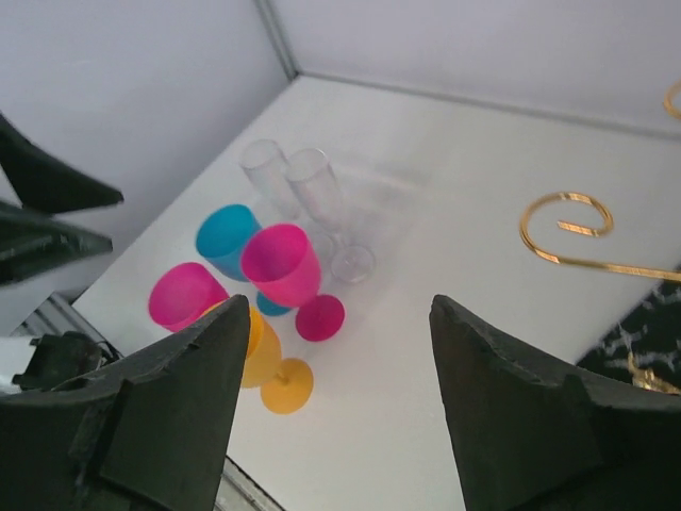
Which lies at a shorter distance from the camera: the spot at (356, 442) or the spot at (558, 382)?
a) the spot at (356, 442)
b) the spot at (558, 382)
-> b)
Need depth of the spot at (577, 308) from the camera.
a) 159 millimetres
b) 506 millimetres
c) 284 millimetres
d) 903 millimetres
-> b)
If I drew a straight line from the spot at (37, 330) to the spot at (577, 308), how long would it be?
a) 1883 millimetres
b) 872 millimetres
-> b)
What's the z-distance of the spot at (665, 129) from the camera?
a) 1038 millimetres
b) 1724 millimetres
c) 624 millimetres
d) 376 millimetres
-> c)
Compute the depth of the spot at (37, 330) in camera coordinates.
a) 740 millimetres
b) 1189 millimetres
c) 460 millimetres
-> a)
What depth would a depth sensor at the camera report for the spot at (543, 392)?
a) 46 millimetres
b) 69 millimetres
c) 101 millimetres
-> b)
